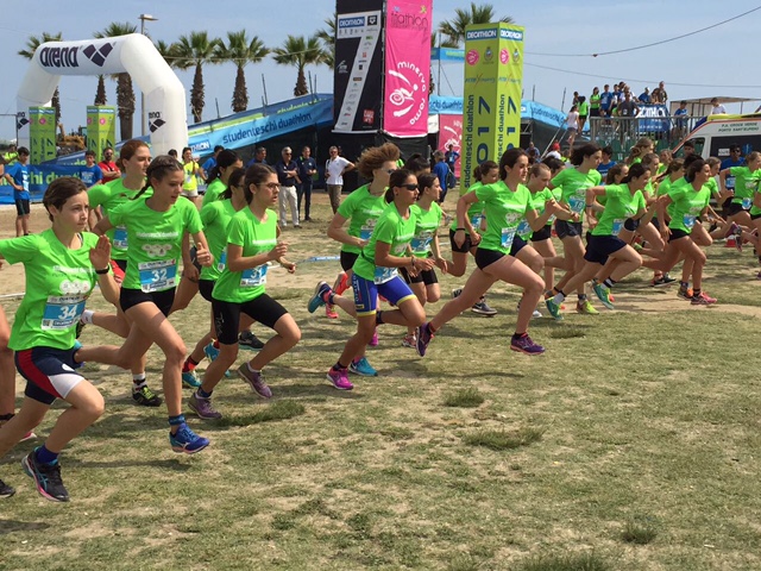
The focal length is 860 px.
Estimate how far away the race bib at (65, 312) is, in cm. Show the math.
Endpoints: (43, 313), (82, 313)
Physical span ≈ 21.6 cm
Apparent span = 82 − 43 = 39 px
Depth = focal length × physical span ÷ apparent span = 860 × 21.6 ÷ 39 = 476.3 cm
